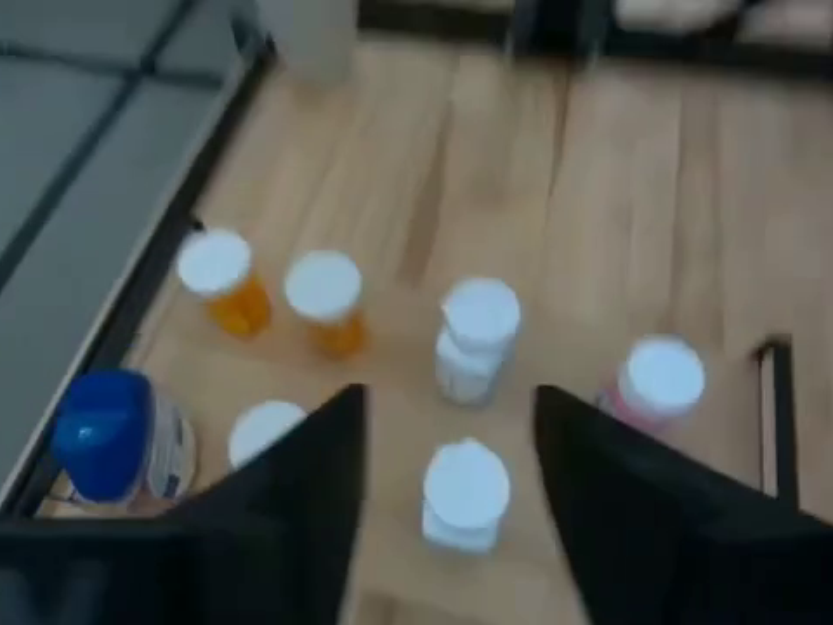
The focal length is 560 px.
[request] Let me know the depth of the white medicine bottle at x=479, y=330.
[reply] 30.2 cm.
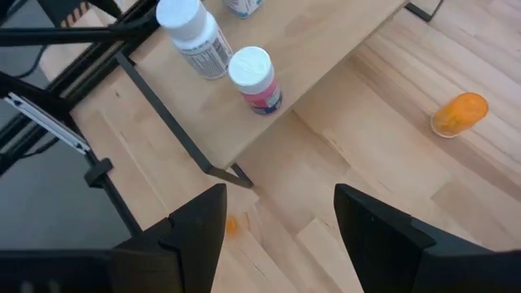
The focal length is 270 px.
[request] Let me know the depth of the pink-bodied bottle at x=250, y=69.
[reply] 22.9 cm.
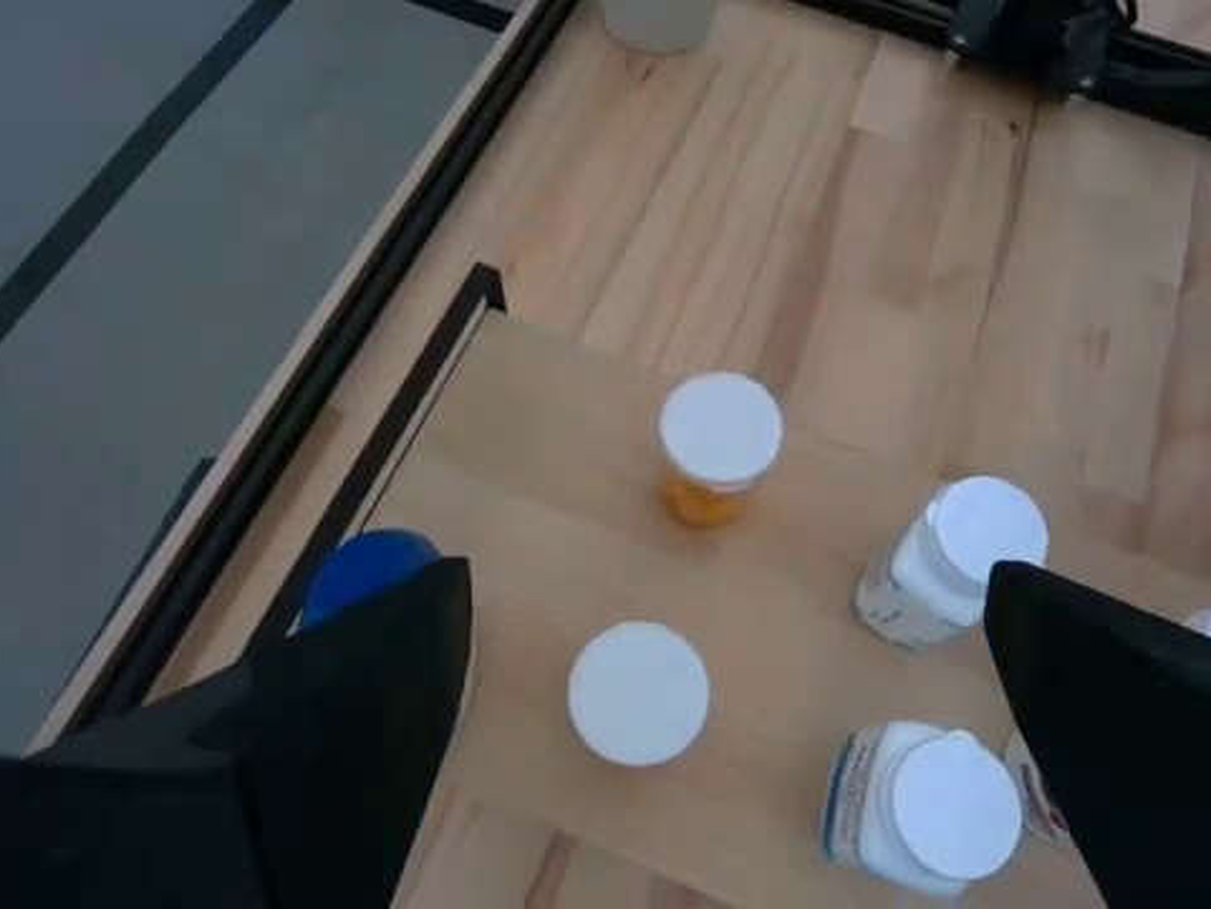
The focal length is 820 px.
[request] Let me know the depth of the white cap at x=642, y=683.
[reply] 26.2 cm.
